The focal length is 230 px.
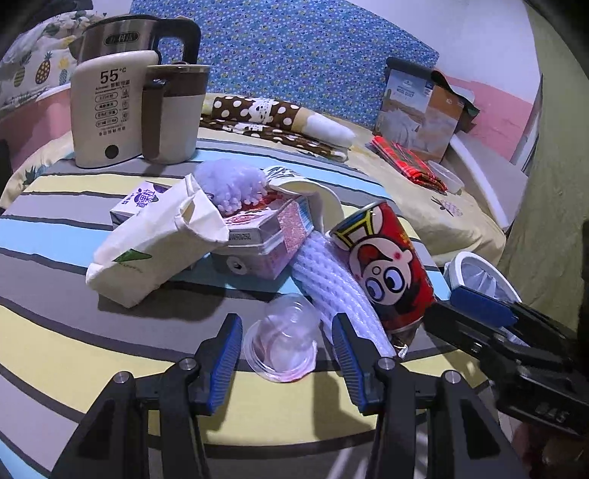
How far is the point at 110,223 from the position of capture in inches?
6.43

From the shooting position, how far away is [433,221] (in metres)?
0.611

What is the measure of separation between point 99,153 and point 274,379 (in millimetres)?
333

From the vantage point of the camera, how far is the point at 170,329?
0.118 meters

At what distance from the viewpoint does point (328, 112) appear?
1.286m

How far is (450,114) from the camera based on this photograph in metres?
0.937

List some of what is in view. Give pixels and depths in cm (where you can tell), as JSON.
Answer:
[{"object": "kettle", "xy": [113, 109], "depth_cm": 19.2}, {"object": "pink carton", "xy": [261, 239], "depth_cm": 13.0}, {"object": "cream jug", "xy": [173, 113], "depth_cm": 21.8}, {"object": "clear plastic cup", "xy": [282, 347]}, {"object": "white foam net sleeve", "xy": [337, 288]}, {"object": "striped cloth", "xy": [44, 334]}]

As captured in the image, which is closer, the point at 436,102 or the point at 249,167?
the point at 249,167

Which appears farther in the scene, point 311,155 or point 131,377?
point 311,155

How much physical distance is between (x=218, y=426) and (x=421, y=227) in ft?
2.189

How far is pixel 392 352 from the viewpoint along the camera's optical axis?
12.0 centimetres

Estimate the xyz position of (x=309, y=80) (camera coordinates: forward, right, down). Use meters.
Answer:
(1.136, 0.091, -0.927)

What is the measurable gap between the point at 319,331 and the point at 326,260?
1.96 inches

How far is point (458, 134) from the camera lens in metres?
1.064

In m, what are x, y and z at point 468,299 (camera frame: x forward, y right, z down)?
(0.135, 0.131, 0.042)

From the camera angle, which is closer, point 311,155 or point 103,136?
point 103,136

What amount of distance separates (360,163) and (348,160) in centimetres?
4.3

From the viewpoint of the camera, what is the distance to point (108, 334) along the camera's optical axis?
9.9cm
